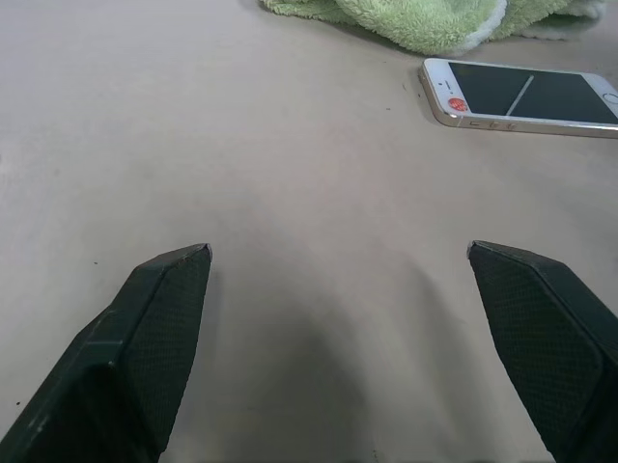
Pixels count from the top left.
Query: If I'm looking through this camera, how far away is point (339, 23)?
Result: 24.1 centimeters.
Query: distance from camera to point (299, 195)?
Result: 14.4 centimeters.
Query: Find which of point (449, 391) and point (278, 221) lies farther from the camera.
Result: Point (278, 221).
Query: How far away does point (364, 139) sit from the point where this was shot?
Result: 16.9 centimeters.
